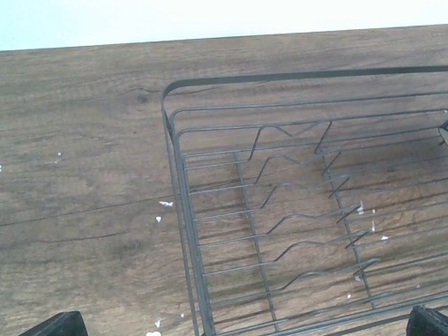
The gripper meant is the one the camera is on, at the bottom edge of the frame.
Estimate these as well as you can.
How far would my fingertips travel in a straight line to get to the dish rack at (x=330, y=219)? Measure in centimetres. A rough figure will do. Approximately 33cm.
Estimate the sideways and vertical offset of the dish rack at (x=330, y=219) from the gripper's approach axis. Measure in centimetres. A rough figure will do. Right by 10cm, then down by 12cm.
